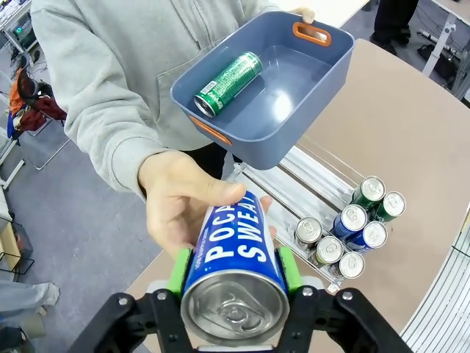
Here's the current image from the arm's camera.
> Check whether the width of the green can near (228, 83) is under 0.08 metres. (Y/N)
Y.
> the depth at the green can near (228, 83)?
Roughly 0.427 metres.
